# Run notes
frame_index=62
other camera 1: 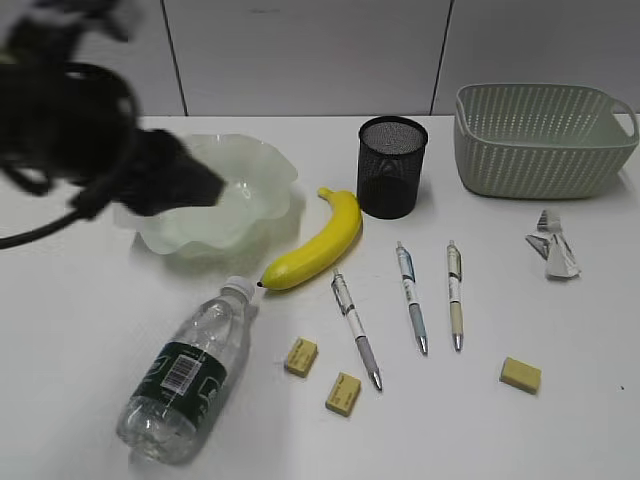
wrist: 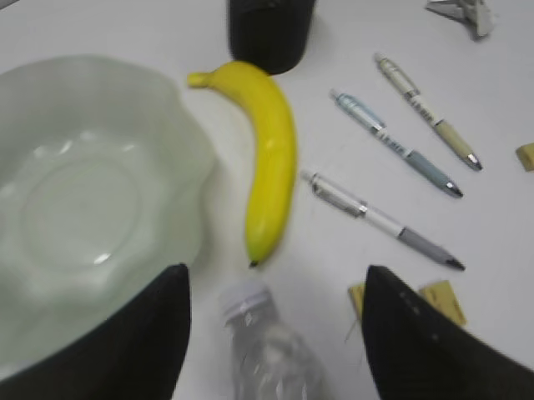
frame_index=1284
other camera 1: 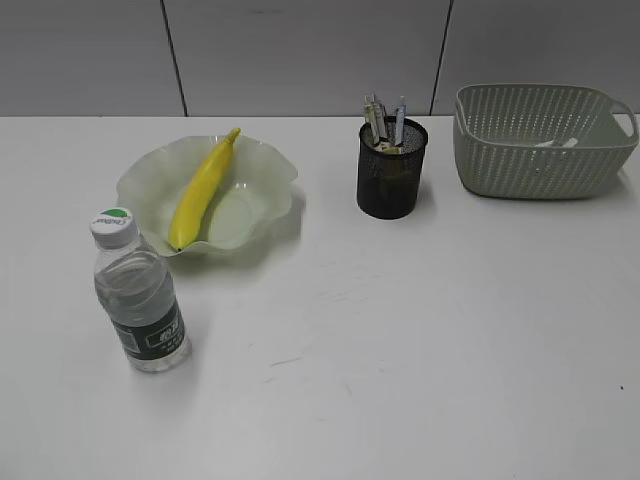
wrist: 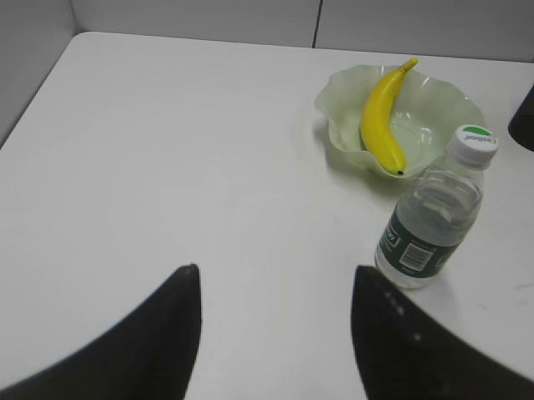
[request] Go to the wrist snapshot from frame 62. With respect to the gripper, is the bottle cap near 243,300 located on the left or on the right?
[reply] left
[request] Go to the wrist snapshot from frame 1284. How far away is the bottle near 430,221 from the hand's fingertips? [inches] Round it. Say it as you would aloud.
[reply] ten inches
